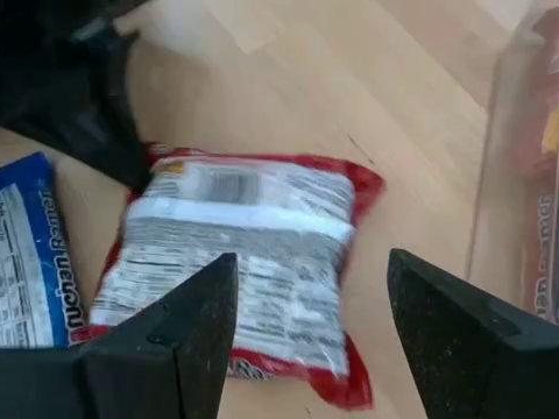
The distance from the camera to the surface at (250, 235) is 16.9 centimetres.
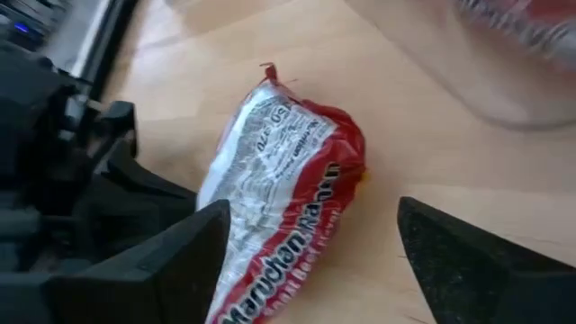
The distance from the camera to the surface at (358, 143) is 13.0 centimetres.
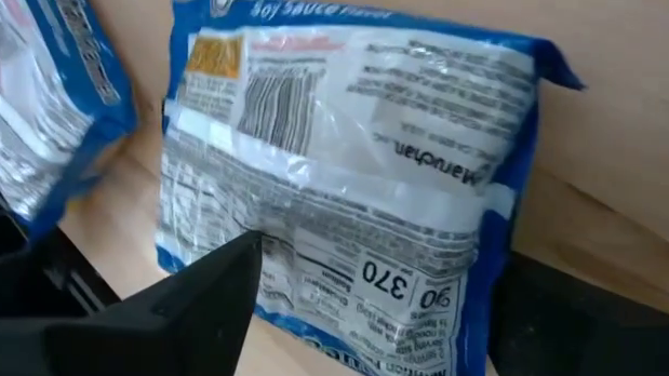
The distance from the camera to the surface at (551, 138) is 9.0 centimetres.
